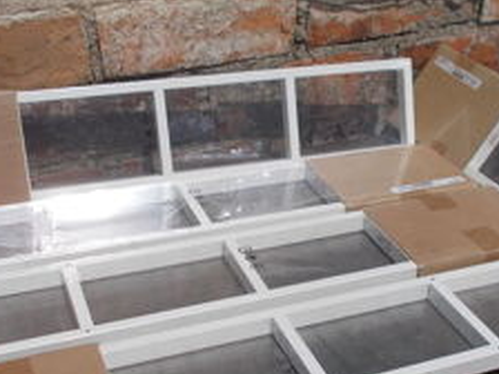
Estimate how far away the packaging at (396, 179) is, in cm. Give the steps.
Edge pixels: (324, 185), (457, 167)
True size ≈ 25.7 cm
Size in the image = √((457 − 324)² + (185 − 167)²) = 134 px
Focal length ≈ 800 px
Depth = focal length × true size ÷ size in the image = 800 × 25.7 ÷ 134 = 153.4 cm
